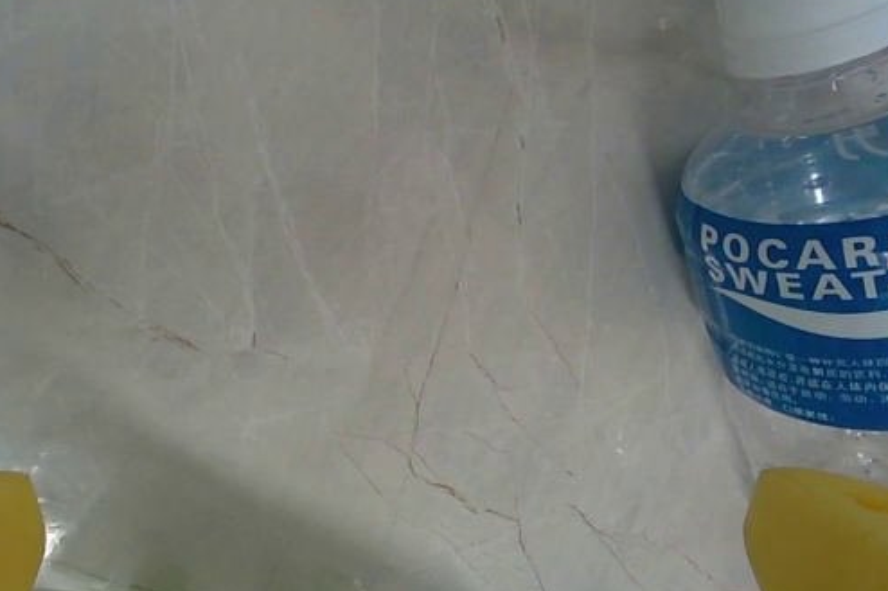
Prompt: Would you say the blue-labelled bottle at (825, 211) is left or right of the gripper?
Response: Right

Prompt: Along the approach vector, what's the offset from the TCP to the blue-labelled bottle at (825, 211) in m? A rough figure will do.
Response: Approx. 0.04m

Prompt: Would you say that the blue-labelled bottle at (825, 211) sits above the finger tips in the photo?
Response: Yes

